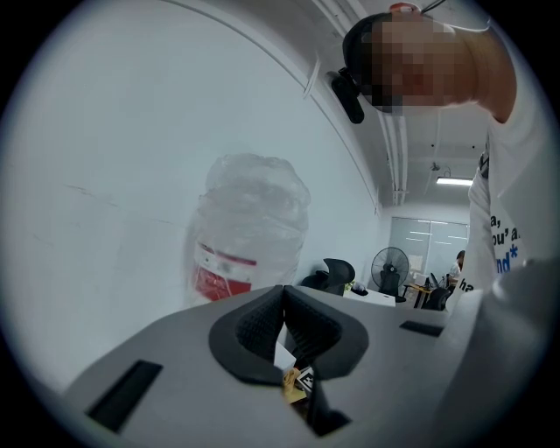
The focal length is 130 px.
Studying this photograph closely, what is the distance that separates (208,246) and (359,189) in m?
1.591

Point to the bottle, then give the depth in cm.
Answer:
(248,233), 20.3 cm

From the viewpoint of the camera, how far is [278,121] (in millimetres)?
509

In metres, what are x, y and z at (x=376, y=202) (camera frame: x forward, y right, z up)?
(2.300, 1.916, 0.390)

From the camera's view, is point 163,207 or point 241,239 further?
point 163,207

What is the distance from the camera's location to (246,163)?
8.53 inches

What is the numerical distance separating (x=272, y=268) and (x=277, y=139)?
526 millimetres

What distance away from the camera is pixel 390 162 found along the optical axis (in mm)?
1605

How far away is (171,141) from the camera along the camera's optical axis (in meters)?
0.268

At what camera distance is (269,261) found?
226mm

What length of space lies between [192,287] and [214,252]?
0.106 metres

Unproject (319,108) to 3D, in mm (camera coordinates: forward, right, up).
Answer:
(729, 268, 793)

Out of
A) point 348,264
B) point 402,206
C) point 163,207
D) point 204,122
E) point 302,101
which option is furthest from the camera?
point 402,206

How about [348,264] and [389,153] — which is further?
[389,153]

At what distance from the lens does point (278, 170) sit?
0.230 meters

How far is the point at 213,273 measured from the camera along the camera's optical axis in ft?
0.673

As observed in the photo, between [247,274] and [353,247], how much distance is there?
1.443 metres

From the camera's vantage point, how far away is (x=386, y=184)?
8.769 ft
